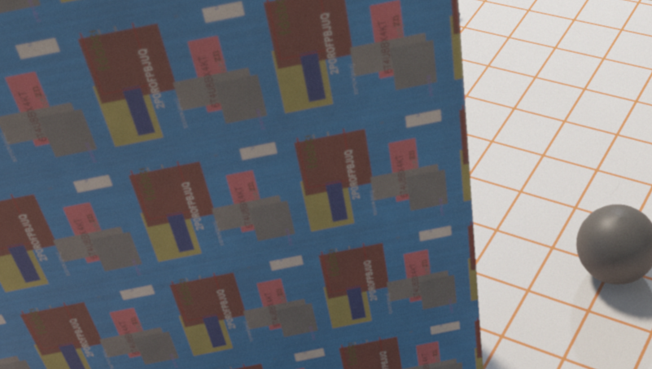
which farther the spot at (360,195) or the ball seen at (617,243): the ball seen at (617,243)
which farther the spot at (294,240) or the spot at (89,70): the spot at (294,240)
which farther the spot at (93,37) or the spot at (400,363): the spot at (400,363)
